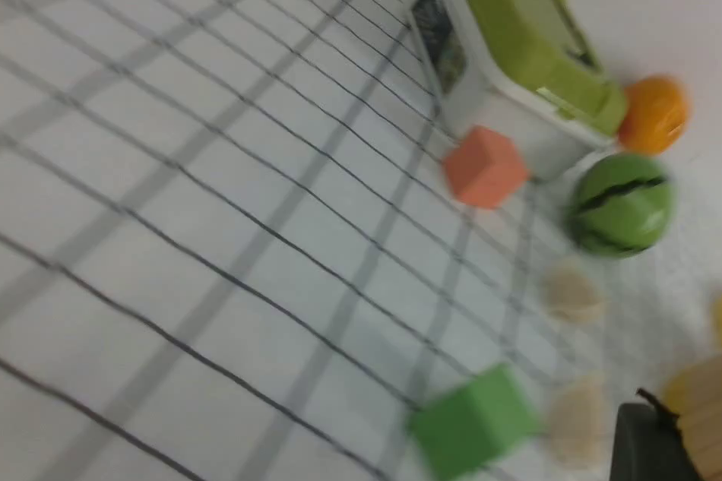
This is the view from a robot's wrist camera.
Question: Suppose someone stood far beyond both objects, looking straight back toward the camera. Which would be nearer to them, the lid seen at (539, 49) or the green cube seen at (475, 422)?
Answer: the lid

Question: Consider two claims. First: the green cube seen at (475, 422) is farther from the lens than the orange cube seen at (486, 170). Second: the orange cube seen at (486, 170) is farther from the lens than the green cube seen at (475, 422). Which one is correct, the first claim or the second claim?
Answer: the second claim

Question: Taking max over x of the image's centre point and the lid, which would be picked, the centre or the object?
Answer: the object

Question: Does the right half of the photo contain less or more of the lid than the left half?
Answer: more

